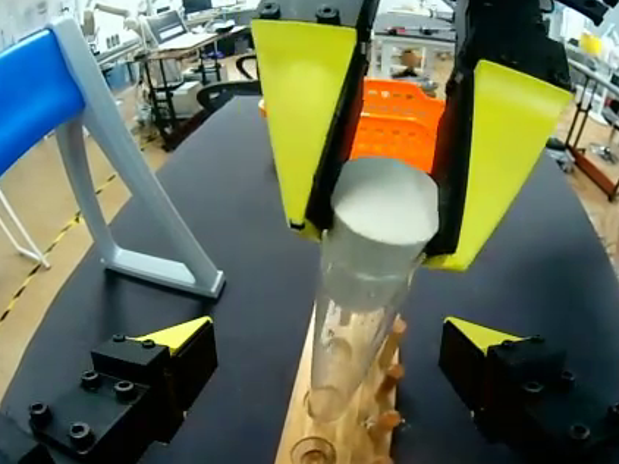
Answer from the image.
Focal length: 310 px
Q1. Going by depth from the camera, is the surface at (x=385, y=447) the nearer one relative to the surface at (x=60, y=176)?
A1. yes

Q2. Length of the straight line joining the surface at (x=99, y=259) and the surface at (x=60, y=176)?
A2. 257.4 cm

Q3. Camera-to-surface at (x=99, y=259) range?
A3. 33.2 cm

